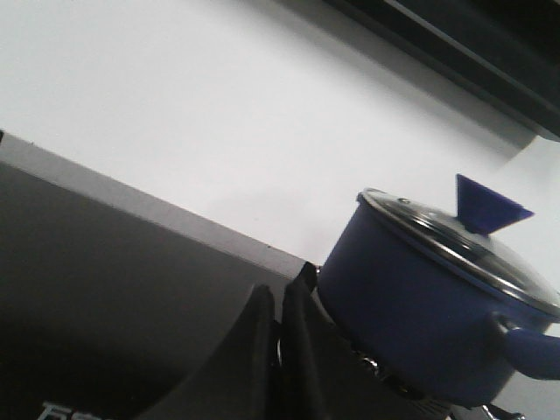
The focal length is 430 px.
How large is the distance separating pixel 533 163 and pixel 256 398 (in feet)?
2.163

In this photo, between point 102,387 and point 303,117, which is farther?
point 303,117

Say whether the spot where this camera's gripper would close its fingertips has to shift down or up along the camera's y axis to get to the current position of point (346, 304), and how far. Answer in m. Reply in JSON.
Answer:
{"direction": "down", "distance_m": 0.046}

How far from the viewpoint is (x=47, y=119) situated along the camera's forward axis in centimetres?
50.9

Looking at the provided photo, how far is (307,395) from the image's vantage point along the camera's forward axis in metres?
0.068

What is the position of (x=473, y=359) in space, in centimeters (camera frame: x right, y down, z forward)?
(11.7, 10.1, 26.5)

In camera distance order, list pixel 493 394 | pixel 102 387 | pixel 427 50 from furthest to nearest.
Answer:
pixel 427 50 > pixel 493 394 > pixel 102 387

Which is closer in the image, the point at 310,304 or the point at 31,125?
the point at 310,304

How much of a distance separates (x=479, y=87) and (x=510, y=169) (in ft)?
0.524

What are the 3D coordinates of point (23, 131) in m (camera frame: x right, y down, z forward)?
(-0.301, -0.071, 0.510)

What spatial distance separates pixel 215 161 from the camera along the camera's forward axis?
551 millimetres

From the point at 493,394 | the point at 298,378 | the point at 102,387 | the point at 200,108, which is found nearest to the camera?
the point at 298,378

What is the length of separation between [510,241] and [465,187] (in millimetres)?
401

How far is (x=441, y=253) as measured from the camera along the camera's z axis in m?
0.261

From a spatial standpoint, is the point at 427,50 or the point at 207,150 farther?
the point at 207,150

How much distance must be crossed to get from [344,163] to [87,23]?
0.347 metres

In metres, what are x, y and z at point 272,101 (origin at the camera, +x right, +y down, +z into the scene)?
(-0.010, -0.114, 0.537)

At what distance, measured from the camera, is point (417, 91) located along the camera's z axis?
0.560 m

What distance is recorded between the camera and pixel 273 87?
20.97 inches

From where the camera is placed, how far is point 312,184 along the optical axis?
578 millimetres

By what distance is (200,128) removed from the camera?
1.756 feet

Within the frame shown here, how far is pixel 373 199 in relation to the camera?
32.7cm

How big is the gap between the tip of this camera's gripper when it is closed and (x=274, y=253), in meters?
0.460

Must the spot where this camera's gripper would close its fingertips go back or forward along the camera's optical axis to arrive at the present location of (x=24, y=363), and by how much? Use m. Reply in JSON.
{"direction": "forward", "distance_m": 0.121}

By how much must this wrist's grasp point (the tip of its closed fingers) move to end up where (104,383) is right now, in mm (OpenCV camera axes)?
(-101, 77, 135)

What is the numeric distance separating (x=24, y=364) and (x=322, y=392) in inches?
9.12

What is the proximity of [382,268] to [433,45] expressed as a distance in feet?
1.001
